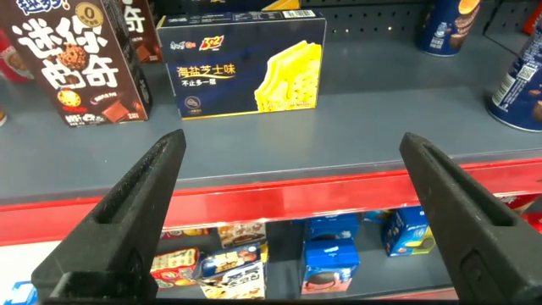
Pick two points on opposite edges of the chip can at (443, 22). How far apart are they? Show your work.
True span ≈ 6.4 cm
Edge pixels: (427, 15), (468, 33)
Span in the image = √((468 - 427)² + (33 - 15)²) = 45 px
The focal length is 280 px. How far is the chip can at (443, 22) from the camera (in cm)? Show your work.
Distance = focal length × true span / span in the image = 280 × 6.4 / 45 = 39.8 cm
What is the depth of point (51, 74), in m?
0.240
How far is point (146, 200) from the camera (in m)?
0.086
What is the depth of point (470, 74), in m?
0.384
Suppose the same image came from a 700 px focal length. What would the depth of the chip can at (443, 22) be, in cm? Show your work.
Distance = focal length × true span / span in the image = 700 × 6.4 / 45 = 99.6 cm
